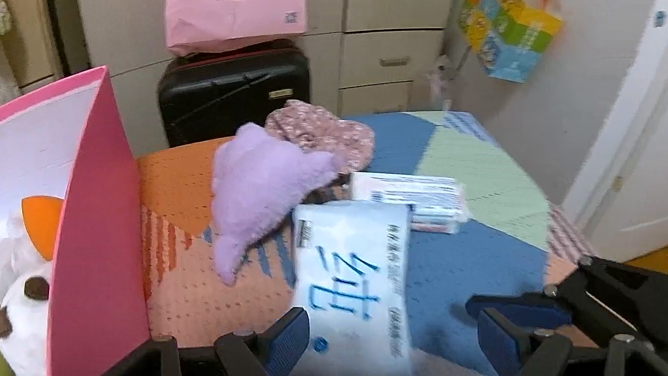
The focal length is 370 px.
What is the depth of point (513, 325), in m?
0.119
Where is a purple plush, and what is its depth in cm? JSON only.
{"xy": [259, 189], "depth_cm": 21.8}
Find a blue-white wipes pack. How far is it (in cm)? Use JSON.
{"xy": [356, 299], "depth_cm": 20.4}
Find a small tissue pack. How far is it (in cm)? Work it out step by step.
Position in the image: (410, 194)
Endpoints: (350, 198), (466, 207)
Size in pixels = √((466 - 350)² + (207 - 198)²) = 116 px
Physical size ≈ 8.4 cm
Distance = focal length · physical size / size in pixels = 370 · 8.4 / 116 = 26.8 cm
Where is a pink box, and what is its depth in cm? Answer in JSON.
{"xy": [99, 229], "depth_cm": 14.4}
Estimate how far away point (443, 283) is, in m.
0.244
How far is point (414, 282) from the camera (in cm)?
24.1
